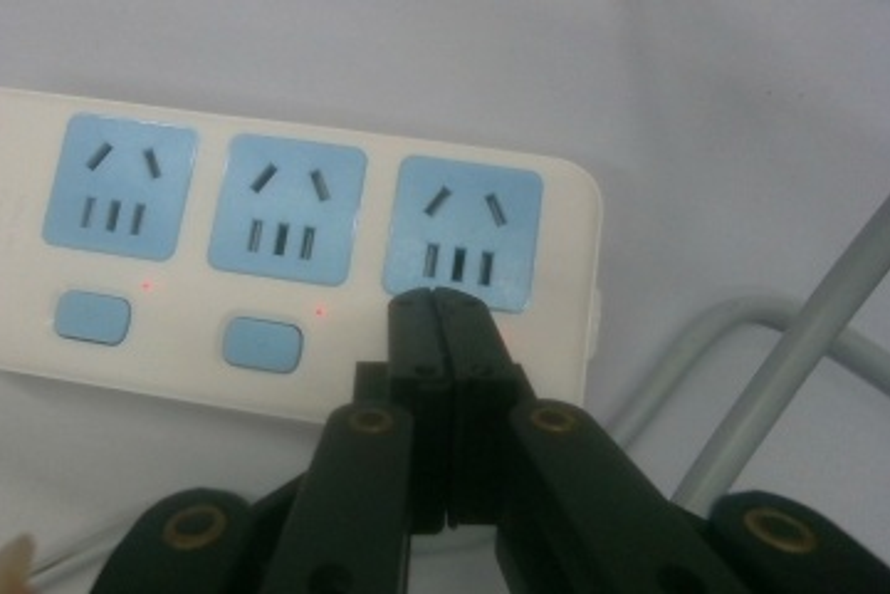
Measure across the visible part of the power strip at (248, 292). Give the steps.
Actual size ≈ 6.9 cm
Opposite edges: (234, 408), (271, 123)
Size in pixels = √((271 − 234)² + (408 − 123)²) = 287 px
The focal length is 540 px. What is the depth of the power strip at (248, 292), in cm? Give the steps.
Distance from the camera = focal length × actual size / size in pixels = 540 × 6.9 / 287 = 13.0 cm
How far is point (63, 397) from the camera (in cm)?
15.4
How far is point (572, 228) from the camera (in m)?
0.125
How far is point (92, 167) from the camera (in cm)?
13.1
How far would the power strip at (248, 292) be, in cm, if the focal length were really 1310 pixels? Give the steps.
Distance from the camera = focal length × actual size / size in pixels = 1310 × 6.9 / 287 = 31.5 cm
